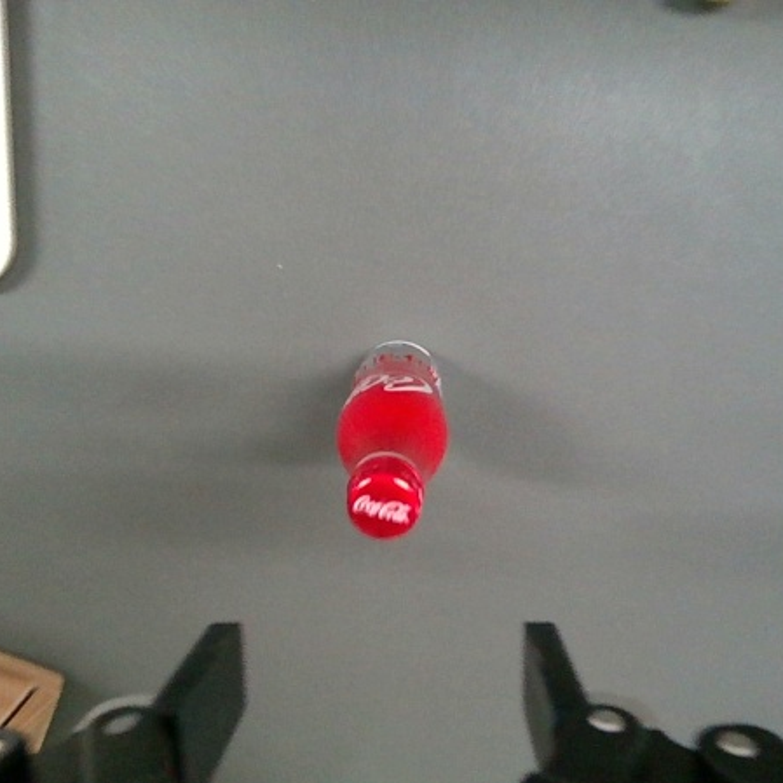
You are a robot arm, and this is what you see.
Moving forward 30 cm along where it's aimed, does the hand stay short of the coke bottle? Return a boolean.
Answer:
False
